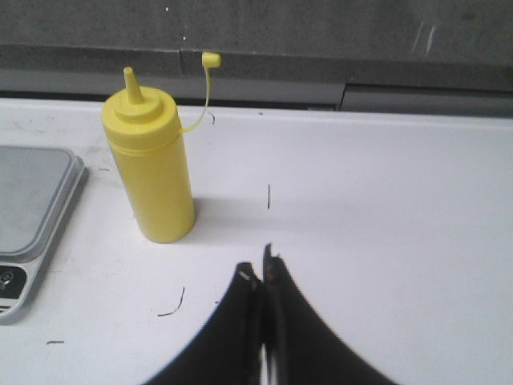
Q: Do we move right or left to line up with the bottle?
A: left
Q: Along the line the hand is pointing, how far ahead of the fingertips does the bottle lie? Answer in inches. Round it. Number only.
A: 9
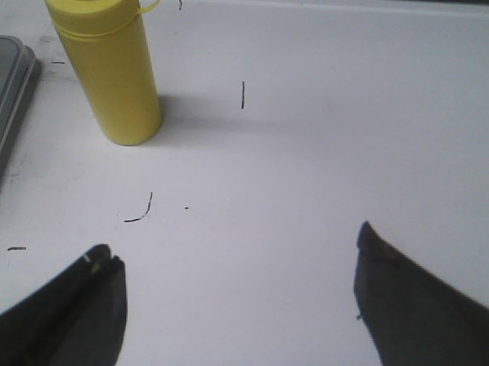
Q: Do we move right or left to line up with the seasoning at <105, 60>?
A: left
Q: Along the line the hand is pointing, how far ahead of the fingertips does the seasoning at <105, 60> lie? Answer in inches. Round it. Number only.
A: 8
